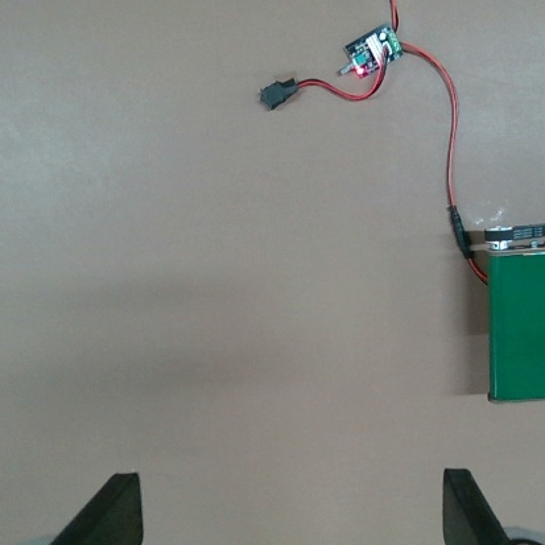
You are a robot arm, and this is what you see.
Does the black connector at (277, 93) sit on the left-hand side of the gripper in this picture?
yes

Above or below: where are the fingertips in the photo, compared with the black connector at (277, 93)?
below

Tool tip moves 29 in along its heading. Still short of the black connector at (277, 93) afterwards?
no

